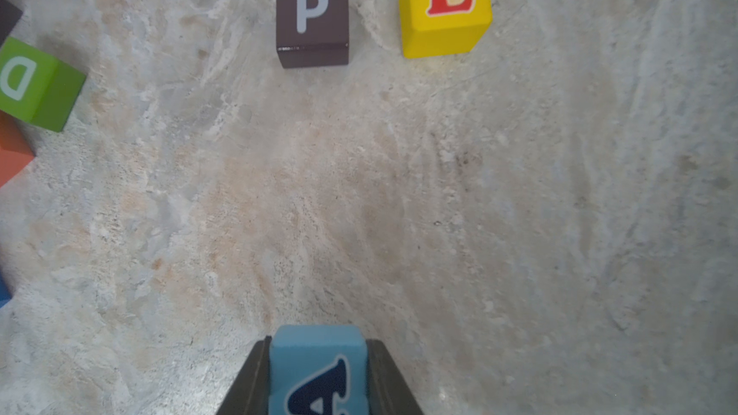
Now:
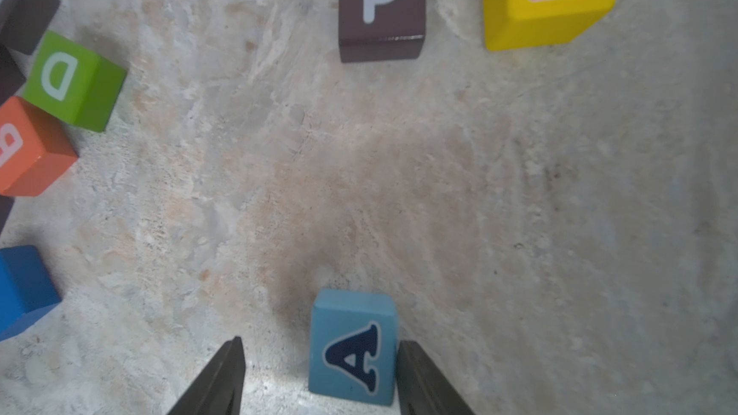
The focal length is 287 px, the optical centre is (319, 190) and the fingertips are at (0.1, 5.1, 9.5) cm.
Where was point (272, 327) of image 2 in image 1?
[222, 310]
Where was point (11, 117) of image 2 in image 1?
out of view
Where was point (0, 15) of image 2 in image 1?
out of view
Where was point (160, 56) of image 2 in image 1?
[119, 62]
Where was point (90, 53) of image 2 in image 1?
[49, 57]
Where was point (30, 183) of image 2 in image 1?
out of view
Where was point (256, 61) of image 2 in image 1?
[207, 66]
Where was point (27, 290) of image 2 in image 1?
out of view
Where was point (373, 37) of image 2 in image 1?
[303, 44]
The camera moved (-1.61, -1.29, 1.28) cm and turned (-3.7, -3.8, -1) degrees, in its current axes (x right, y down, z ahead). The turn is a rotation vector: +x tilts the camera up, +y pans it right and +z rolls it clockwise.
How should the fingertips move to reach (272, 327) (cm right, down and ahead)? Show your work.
Match in image 1: (222, 310)
Lens distortion: small
Corrected for the turn = (222, 310) rotated by (3.7, 3.8, 1) degrees = (243, 285)
Parallax in y = 285 - 327 = -42 px
Pixels from centre = 285 - 190 = 95 px
Depth = (focal length * move down - pixels from centre * move ahead) / parallax = (287 * (-1.29) - 95 * 1.28) / (-42) = (-370.23 - 121.6) / (-42) = -491.83 / (-42) = 11.7 cm
Right of the camera ~ -1.9 cm
Down from the camera ~ 5.2 cm
From the fingertips = (right, down, depth) - fingertips = (-1.9, 5.2, 11.7) - (0.1, 5.1, 9.5) = (-2.0, 0.1, 2.2) cm
Between the fingers? no
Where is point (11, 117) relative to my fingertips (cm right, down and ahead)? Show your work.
Match in image 1: out of view, so can't triangulate
Depth ~ 12.7 cm
Right of the camera = (x - centre x) * depth / focal length = (11 - 319) * 12.7 / 287 = -13.6 cm
Down from the camera = (y - centre y) * depth / focal length = (117 - 190) * 12.7 / 287 = -3.2 cm
From the fingertips = (right, down, depth) - fingertips = (-13.6, -3.2, 12.7) - (0.1, 5.1, 9.5) = (-13.7, -8.3, 3.2) cm
Between the fingers? no
